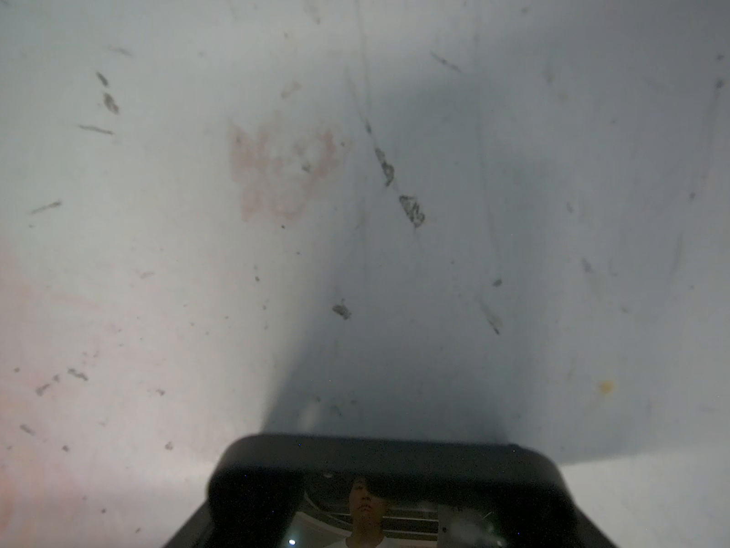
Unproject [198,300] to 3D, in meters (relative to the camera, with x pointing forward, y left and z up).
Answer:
(0.088, 0.047, -0.007)

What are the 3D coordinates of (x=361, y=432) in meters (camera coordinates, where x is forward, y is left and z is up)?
(0.094, 0.001, -0.046)

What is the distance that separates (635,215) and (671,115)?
2.3cm

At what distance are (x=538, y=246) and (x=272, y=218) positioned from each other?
0.07m

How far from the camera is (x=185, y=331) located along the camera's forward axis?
9.0cm

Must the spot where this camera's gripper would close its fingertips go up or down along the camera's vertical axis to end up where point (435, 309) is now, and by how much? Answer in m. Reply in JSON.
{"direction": "up", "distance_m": 0.044}

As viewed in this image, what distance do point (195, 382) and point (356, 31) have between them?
9.9 cm

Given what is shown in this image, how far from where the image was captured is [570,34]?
7.4cm

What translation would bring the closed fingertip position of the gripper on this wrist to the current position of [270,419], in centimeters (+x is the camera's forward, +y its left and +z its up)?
(0.1, 3.3, 1.2)

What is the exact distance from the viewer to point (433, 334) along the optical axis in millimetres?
88

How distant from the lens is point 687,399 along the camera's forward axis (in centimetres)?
8.7

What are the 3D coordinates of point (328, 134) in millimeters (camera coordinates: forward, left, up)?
(80, 9, 33)

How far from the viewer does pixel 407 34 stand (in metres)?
0.07

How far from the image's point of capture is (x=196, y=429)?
95 mm

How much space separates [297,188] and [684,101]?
0.10 meters

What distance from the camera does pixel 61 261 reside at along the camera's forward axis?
0.09 meters

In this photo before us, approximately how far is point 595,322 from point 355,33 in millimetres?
95

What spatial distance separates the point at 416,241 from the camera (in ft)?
0.27

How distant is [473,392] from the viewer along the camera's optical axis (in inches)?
3.55

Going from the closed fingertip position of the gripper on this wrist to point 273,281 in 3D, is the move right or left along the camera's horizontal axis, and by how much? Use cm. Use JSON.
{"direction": "left", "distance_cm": 3.0}

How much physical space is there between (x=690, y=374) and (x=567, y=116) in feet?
0.26

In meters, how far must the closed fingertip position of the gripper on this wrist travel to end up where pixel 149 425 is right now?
0.07
